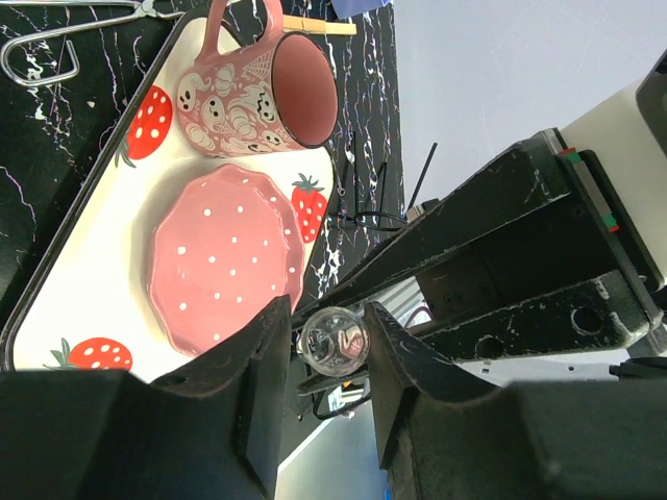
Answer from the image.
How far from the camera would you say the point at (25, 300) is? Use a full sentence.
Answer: The distance between the camera and the point at (25, 300) comes out to 260 mm.
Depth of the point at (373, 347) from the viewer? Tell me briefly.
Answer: The point at (373, 347) sits 129 mm from the camera.
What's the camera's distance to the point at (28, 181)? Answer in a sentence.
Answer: Relative to the camera, the point at (28, 181) sits at a depth of 270 mm.
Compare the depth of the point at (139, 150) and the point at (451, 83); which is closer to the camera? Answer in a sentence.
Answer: For the point at (139, 150) versus the point at (451, 83), closer to the camera is the point at (139, 150).
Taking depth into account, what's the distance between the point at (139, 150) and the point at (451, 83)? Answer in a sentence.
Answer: The point at (139, 150) and the point at (451, 83) sit about 582 mm from each other.
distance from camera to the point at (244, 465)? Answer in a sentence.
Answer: Along the camera's viewing axis, the point at (244, 465) is 72 mm out.
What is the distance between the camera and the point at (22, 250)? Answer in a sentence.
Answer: In camera coordinates, the point at (22, 250) has a depth of 269 mm.
